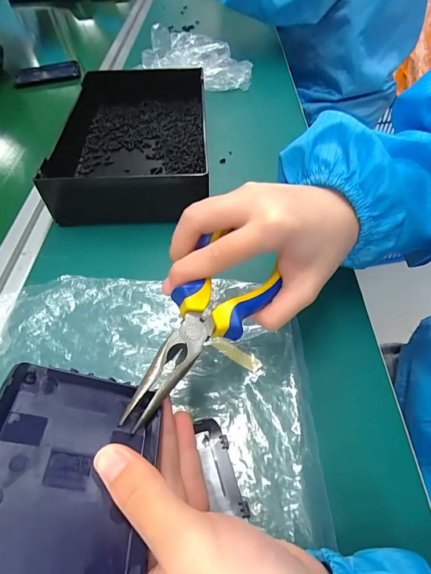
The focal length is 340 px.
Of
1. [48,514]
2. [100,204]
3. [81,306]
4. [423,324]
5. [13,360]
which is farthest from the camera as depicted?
[423,324]

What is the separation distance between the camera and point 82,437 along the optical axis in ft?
0.497

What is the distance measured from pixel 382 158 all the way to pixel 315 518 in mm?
221

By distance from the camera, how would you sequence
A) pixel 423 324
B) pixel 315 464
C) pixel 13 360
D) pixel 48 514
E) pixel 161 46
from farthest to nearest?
pixel 161 46 → pixel 423 324 → pixel 13 360 → pixel 315 464 → pixel 48 514

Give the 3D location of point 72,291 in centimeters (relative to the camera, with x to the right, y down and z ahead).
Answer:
(-12.5, 0.4, 29.8)

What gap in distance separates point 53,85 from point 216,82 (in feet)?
1.022

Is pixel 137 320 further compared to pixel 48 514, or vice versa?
pixel 137 320

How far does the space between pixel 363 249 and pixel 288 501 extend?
0.552ft

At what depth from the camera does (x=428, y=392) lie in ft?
1.040

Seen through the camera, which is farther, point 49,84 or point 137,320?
point 49,84

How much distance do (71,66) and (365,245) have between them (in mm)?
671

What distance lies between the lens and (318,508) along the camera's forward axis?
0.203 meters

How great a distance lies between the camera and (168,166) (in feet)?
1.322

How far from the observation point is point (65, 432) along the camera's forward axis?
150mm

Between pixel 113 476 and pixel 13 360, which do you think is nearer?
pixel 113 476

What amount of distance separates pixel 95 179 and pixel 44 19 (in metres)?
1.297

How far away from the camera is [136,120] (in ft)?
1.529

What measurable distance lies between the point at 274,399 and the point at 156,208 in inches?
8.35

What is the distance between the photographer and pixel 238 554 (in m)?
0.116

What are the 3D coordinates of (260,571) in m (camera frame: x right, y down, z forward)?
(0.015, 0.095, 0.114)

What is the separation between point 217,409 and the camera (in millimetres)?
238

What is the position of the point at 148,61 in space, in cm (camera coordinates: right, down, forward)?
(-11.4, -38.4, 58.3)

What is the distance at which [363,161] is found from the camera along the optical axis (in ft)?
0.725
